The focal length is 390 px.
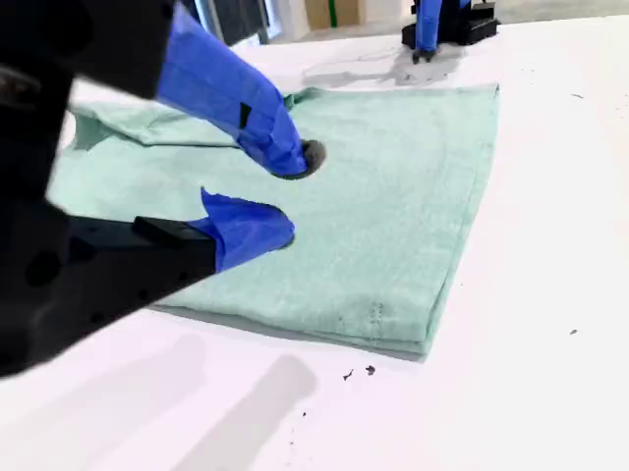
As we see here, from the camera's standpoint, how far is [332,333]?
8.87 inches
